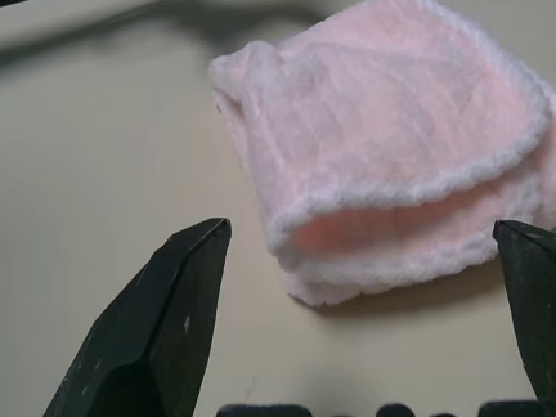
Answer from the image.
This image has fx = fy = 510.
From where the picture was taken, pixel (x=358, y=346) is about 172mm away.
From where the picture was taken, pixel (x=167, y=113) is about 296mm away.
From where the picture was taken, pixel (x=1, y=104) is about 336mm away.
From where the picture was taken, pixel (x=22, y=337) is about 198mm away.
